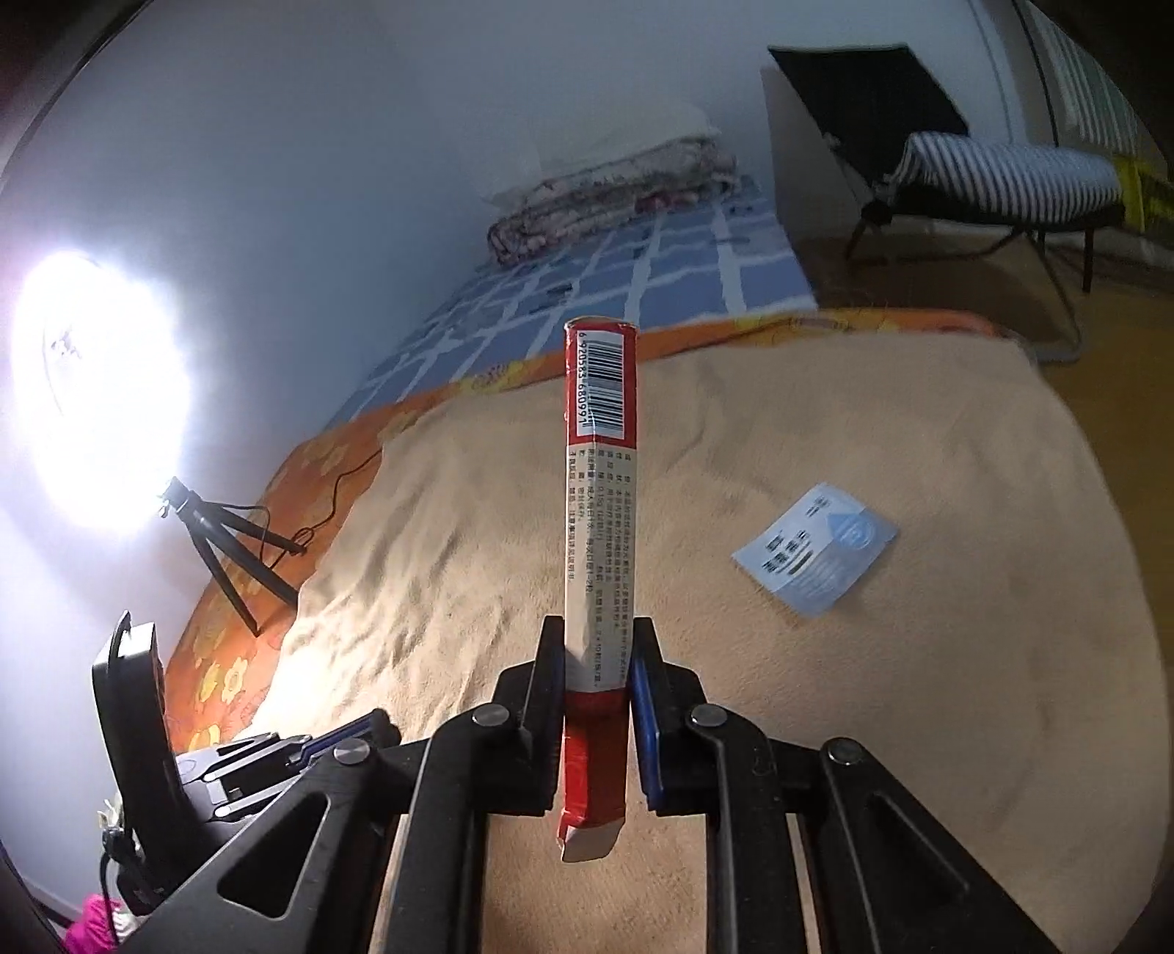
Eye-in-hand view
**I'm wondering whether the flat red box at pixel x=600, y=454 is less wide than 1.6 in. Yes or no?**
Yes

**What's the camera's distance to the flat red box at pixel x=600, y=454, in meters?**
Around 0.109 m

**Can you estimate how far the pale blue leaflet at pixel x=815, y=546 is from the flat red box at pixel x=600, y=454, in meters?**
Around 0.165 m

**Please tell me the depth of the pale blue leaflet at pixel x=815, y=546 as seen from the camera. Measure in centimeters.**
Around 21.9 cm

